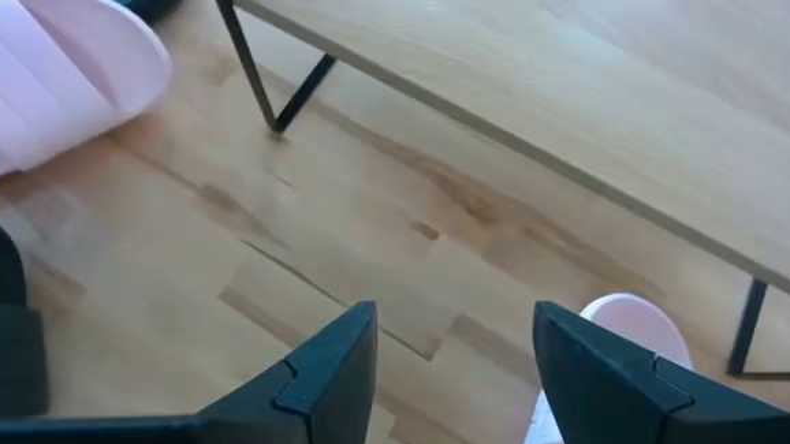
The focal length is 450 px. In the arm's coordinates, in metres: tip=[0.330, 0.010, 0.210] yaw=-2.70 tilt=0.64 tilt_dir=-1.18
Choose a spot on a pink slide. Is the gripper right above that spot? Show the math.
Pink slide: pixel (78, 56)
Going straight down, the gripper lands at: (427, 355)
Error right in the image ≈ -0.247 m
Error up in the image ≈ 0.200 m
Image right, in the arm's axes = (cos(yaw), sin(yaw)) = (cos(-2.70), sin(-2.70)) = (-0.904, -0.427)
Image up, in the arm's axes = (-sin(yaw), cos(yaw)) = (0.427, -0.904)
Move = error right · image right + error up · image up = -0.247 · (-0.904, -0.427) + 0.200 · (0.427, -0.904) = (0.309, -0.075) m
New position = tip + move = (0.330, 0.010) + (0.309, -0.075) = (0.639, -0.065) m
Length of the move = √(0.309² + (-0.075)²) = 0.318 m
Lined up (within 0.02 m)? 0.318 ≥ 0.02, so no
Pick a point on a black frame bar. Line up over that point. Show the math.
Black frame bar: pixel (279, 122)
Going straight down, the gripper lands at: (427, 355)
Error right in the image ≈ -0.122 m
Error up in the image ≈ 0.185 m
Image right, in the arm's axes = (cos(yaw), sin(yaw)) = (cos(-2.70), sin(-2.70)) = (-0.904, -0.427)
Image up, in the arm's axes = (-sin(yaw), cos(yaw)) = (0.427, -0.904)
Move = error right · image right + error up · image up = -0.122 · (-0.904, -0.427) + 0.185 · (0.427, -0.904) = (0.189, -0.115) m
New position = tip + move = (0.330, 0.010) + (0.189, -0.115) = (0.519, -0.105) m
Length of the move = √(0.189² + (-0.115)²) = 0.221 m
Lined up already (within 0.02 m)? 0.221 ≥ 0.02, so no
